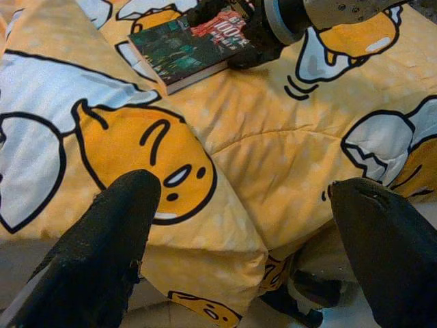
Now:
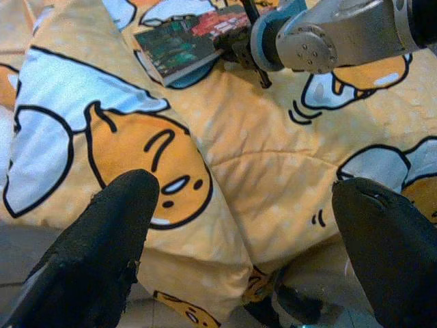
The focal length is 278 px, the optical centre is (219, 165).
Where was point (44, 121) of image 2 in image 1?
[30, 127]
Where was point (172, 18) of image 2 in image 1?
[151, 10]
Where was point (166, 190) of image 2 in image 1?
[169, 182]
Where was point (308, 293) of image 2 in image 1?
[325, 273]
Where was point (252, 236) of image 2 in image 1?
[263, 220]
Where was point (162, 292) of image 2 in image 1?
[176, 291]
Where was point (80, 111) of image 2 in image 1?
[67, 111]
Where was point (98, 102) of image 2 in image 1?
[85, 100]
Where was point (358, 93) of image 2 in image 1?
[352, 61]
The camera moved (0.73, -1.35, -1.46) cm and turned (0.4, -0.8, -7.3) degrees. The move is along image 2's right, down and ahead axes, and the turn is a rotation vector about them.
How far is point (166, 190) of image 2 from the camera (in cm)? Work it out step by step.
Same point in image 1: (169, 182)
Lens distortion: small
With the camera's turn undone = (169, 182) rotated by (-0.4, 0.8, 7.3) degrees = (171, 178)
Shift in y = 178 − 190 = -12 px
Pixels from centre = 178 − 165 = 13 px
Depth = (focal length × move down − pixels from centre × move ahead) ÷ shift = (278 × (-1.35) − 13 × (-1.46)) ÷ (-12) = (-375.3 − (-18.98)) ÷ (-12) = -356.32 ÷ (-12) = 29.7 cm
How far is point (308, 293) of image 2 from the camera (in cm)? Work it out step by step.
Same point in image 1: (325, 273)
Lens distortion: small
With the camera's turn undone = (325, 273) rotated by (-0.4, 0.8, 7.3) degrees = (315, 289)
Shift in x = 315 − 308 = 7 px, too small to triangulate
Estimated depth ≈ 45.0 cm
